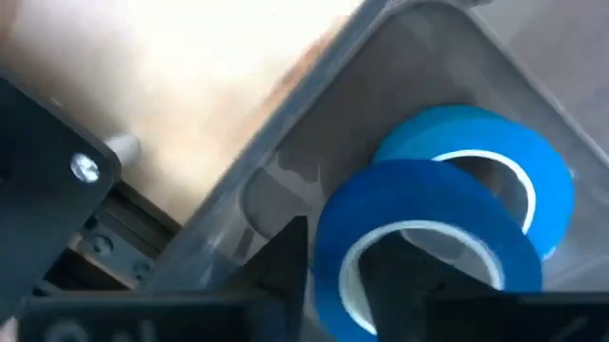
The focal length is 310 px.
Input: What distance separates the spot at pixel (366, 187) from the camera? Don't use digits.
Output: Eight centimetres
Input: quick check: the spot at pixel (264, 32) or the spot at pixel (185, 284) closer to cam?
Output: The spot at pixel (264, 32)
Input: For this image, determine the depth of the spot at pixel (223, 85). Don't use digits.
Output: Twelve centimetres
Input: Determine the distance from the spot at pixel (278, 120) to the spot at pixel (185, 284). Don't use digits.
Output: Ten centimetres
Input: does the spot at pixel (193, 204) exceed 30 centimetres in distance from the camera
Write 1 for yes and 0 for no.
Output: 0
